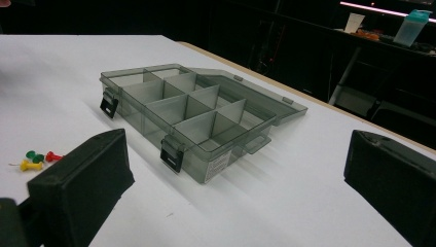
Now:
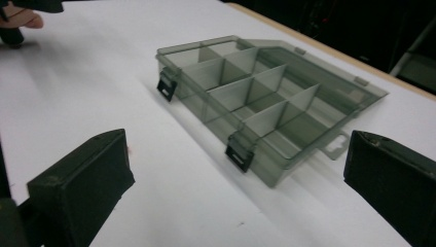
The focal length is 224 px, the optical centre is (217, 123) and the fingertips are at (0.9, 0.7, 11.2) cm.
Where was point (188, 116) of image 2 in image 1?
[130, 130]
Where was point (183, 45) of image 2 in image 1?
[127, 70]
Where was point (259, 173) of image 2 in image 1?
[190, 172]
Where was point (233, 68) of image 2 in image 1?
[173, 89]
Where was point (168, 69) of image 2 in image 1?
[110, 89]
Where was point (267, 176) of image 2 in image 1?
[197, 173]
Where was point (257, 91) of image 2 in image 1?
[194, 106]
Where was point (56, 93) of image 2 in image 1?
out of view
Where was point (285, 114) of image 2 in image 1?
[216, 123]
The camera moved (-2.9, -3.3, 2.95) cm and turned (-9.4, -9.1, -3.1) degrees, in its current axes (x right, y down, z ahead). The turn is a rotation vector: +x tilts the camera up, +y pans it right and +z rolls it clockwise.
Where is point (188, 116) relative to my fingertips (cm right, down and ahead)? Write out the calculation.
Same point in image 1: (130, 130)
Lens distortion: small
Corrected for the turn = (130, 130) rotated by (9.4, 9.1, 3.1) degrees = (169, 90)
Shift in y = 90 - 116 = -26 px
Pixels from centre = 90 - 123 = -33 px
Depth = (focal length × move down - pixels from centre × move ahead) / shift = (224 × (-3.3) - (-33) × 2.95) / (-26) = (-739.2 - (-97.35)) / (-26) = -641.85 / (-26) = 24.7 cm
Right of the camera = (x - centre x) × depth / focal length = (188 - 217) × 24.7 / 224 = -3.2 cm
Down from the camera = (y - centre y) × depth / focal length = (116 - 123) × 24.7 / 224 = -0.8 cm
From the fingertips = (right, down, depth) - fingertips = (-3.2, -0.8, 24.7) - (0.9, 0.7, 11.2) = (-4.1, -1.5, 13.5) cm
If I closed now, would that point be between the fingertips? no
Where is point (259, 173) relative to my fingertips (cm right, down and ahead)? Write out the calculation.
Same point in image 1: (190, 172)
Lens distortion: small
Corrected for the turn = (190, 172) rotated by (9.4, 9.1, 3.1) degrees = (224, 134)
Shift in y = 134 - 173 = -39 px
Pixels from centre = 134 - 123 = 11 px
Depth = (focal length × move down - pixels from centre × move ahead) / shift = (224 × (-3.3) - 11 × 2.95) / (-39) = (-739.2 - 32.45) / (-39) = -771.65 / (-39) = 19.8 cm
Right of the camera = (x - centre x) × depth / focal length = (259 - 217) × 19.8 / 224 = 3.7 cm
Down from the camera = (y - centre y) × depth / focal length = (173 - 123) × 19.8 / 224 = 4.4 cm
From the fingertips = (right, down, depth) - fingertips = (3.7, 4.4, 19.8) - (0.9, 0.7, 11.2) = (2.8, 3.7, 8.6) cm
If I closed now, would that point be between the fingertips? no
